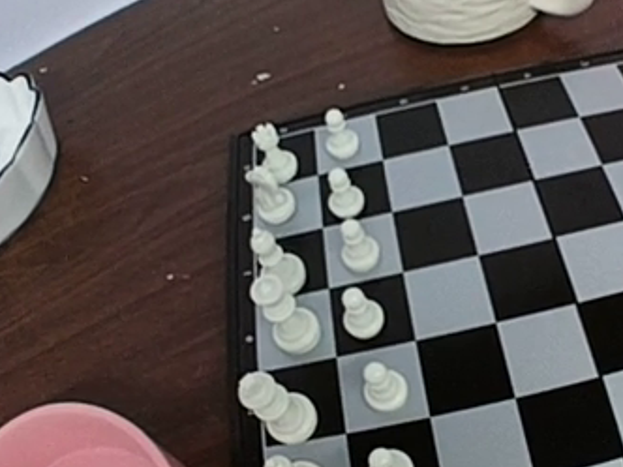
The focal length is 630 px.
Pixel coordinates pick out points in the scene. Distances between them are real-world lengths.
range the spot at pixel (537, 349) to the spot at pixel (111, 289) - 21.4 centimetres
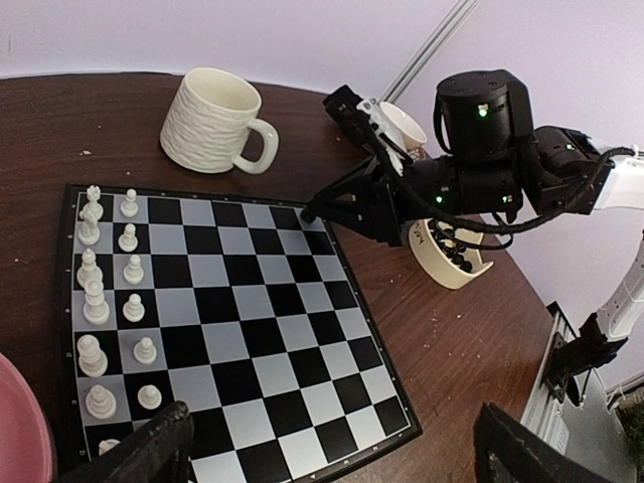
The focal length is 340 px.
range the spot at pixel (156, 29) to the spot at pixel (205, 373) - 47.6 centimetres
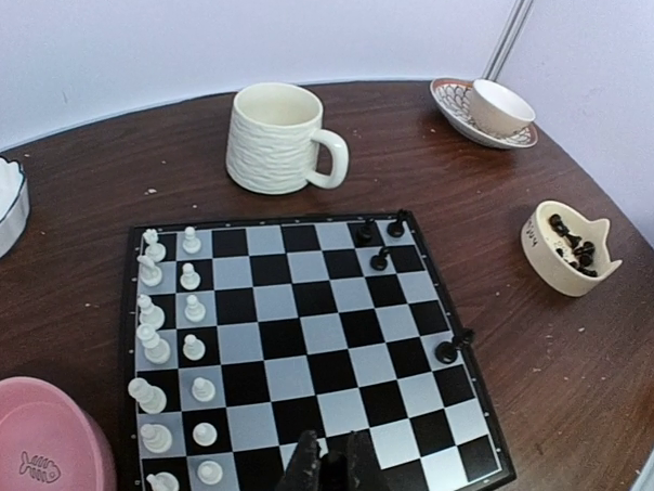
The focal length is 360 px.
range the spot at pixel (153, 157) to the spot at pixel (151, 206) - 8.2 centimetres
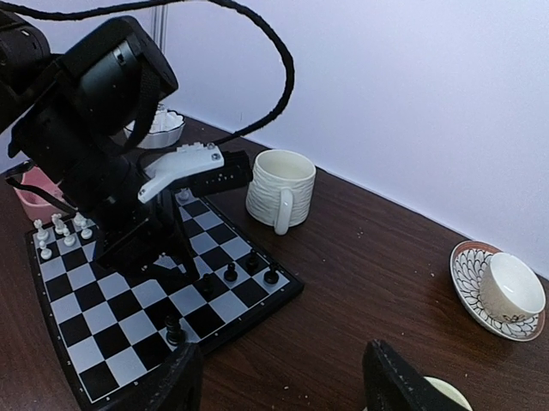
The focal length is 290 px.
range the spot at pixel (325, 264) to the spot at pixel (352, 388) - 17.8 centimetres
